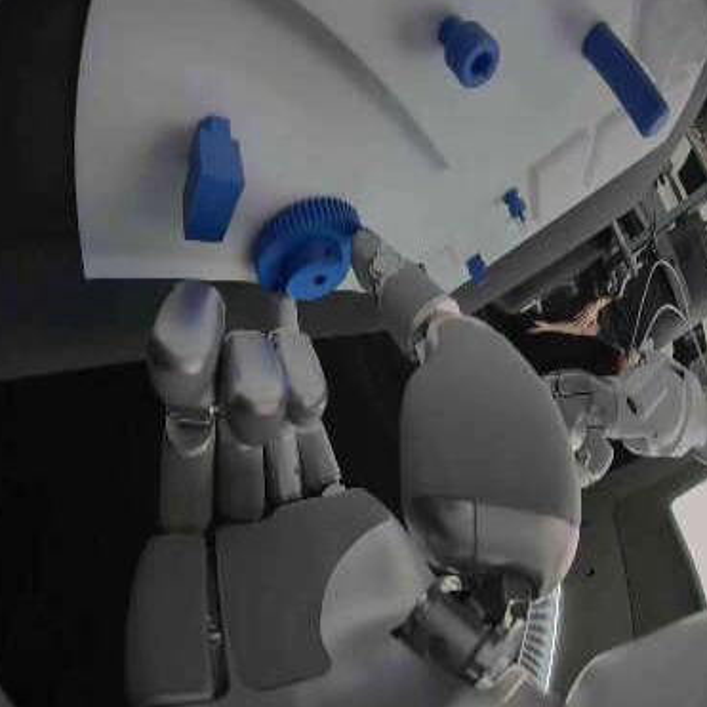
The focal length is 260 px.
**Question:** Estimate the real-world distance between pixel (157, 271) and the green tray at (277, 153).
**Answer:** No green tray visible

